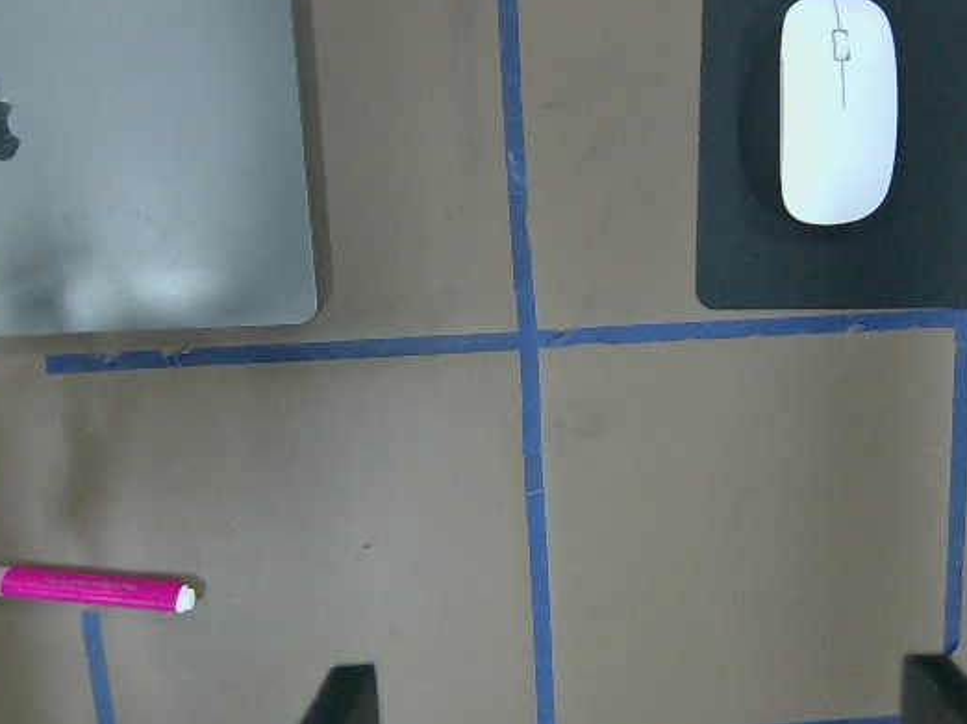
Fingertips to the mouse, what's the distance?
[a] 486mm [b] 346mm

[b] 346mm

